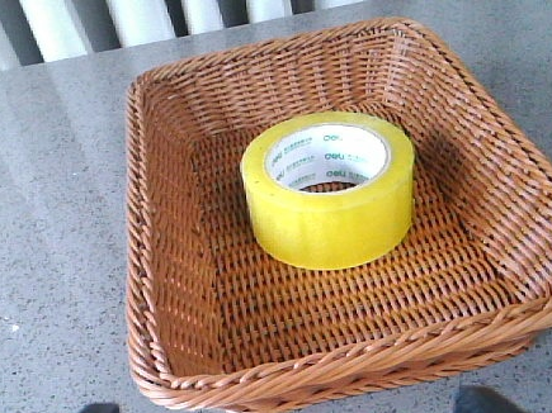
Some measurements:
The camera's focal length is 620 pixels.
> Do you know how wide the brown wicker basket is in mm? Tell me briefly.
roughly 239 millimetres
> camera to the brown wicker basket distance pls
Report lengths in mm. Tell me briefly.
Roughly 367 millimetres.
